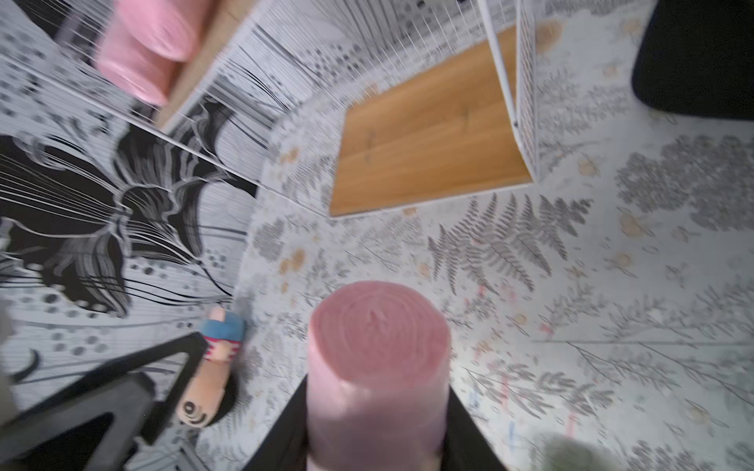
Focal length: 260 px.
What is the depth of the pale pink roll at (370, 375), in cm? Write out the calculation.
True size ≈ 3.9 cm
Endpoints: (308, 375), (449, 375)
Size in the image = 449 - 308 = 141 px
Depth = focal length * true size / size in the image = 260 * 3.9 / 141 = 7.2 cm
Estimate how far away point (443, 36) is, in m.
0.394
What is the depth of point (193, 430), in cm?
54.6
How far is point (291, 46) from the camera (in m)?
0.530
